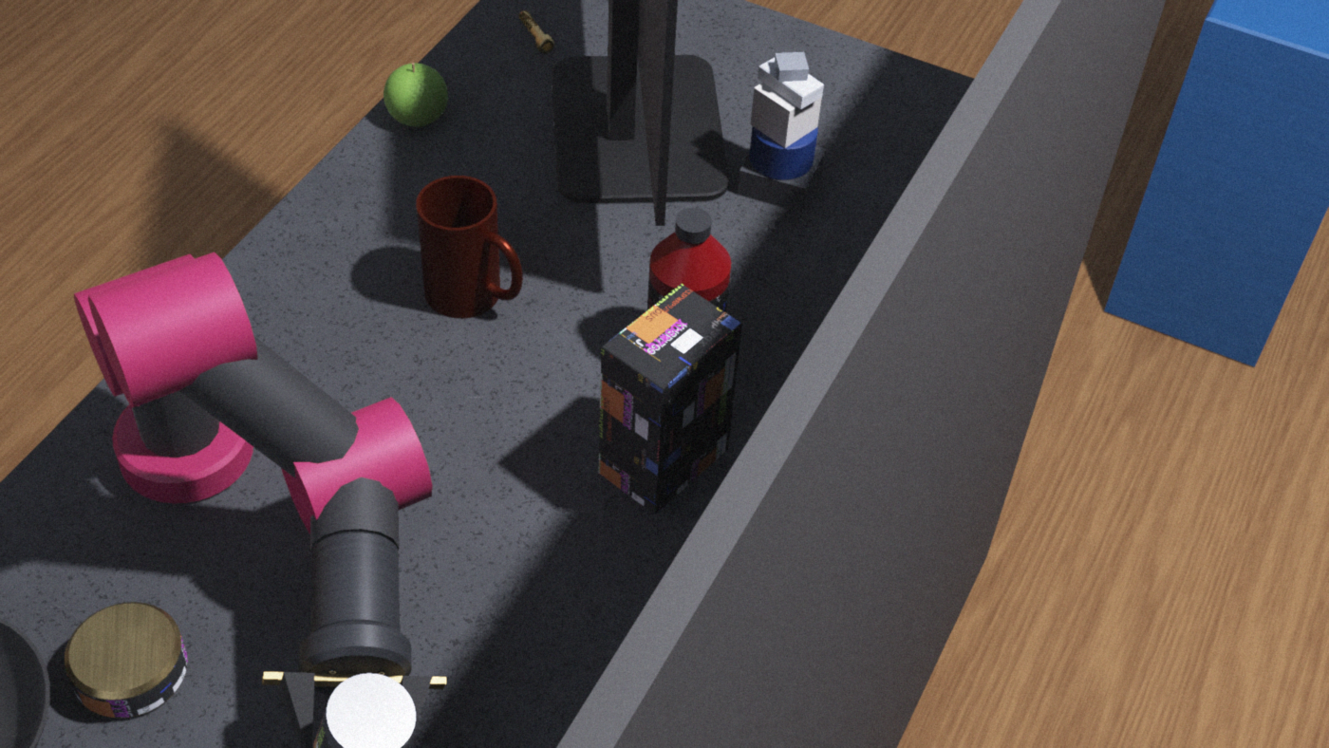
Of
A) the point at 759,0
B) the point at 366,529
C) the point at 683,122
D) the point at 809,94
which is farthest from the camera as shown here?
the point at 759,0

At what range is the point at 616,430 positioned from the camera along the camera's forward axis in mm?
1367

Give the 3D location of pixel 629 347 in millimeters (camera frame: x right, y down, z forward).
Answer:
(-27, -20, 1309)

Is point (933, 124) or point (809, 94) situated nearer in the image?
point (809, 94)

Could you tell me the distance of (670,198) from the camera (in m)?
1.650

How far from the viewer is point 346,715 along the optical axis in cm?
110.2

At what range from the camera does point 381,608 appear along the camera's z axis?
3.922 ft

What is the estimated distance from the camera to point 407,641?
119.6cm

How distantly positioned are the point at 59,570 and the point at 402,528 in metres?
0.272

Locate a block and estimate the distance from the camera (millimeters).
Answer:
(791,89), 1564 millimeters

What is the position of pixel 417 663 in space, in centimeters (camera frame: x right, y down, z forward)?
(-19.1, 22.3, 130.0)

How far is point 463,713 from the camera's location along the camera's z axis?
1273 mm

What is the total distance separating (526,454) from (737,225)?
0.346m

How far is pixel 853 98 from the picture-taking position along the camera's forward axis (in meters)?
1.772

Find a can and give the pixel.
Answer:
[125, 660]

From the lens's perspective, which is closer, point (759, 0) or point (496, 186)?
point (496, 186)

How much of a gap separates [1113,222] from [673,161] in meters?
1.361

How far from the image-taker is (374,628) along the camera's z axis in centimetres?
117.4

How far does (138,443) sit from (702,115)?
0.666m
